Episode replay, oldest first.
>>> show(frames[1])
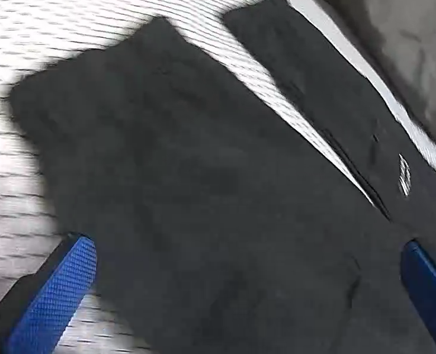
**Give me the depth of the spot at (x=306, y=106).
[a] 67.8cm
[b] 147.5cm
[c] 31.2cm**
c

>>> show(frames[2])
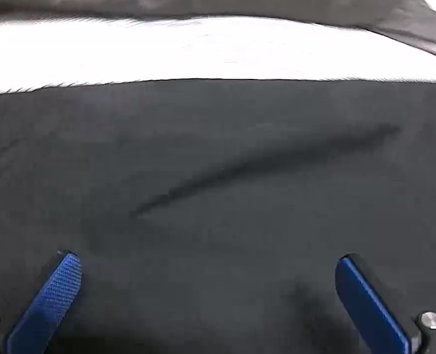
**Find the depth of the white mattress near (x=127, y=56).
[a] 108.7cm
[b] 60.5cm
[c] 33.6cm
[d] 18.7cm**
c

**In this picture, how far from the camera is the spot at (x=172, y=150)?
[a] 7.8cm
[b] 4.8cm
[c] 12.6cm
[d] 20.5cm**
d

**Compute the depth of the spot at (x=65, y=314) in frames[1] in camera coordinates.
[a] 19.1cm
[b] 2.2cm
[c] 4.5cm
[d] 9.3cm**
d

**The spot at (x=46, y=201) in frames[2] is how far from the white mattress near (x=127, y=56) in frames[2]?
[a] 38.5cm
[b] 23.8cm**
b

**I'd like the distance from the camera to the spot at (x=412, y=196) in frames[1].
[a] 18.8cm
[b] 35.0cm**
b

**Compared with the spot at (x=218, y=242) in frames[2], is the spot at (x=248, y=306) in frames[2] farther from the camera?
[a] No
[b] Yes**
a

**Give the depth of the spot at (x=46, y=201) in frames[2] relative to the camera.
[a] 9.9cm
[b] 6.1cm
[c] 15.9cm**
c

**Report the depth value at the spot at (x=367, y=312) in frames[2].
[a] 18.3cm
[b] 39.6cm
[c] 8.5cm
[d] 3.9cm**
c

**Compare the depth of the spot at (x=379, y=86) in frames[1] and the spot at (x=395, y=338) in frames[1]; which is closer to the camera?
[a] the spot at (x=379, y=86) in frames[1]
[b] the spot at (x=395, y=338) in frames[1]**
b

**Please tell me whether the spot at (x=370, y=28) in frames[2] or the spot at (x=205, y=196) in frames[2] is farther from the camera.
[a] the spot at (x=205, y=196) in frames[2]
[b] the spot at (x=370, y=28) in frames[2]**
b

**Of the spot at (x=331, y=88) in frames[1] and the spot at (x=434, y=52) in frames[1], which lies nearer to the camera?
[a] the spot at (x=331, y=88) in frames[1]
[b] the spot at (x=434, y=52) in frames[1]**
a

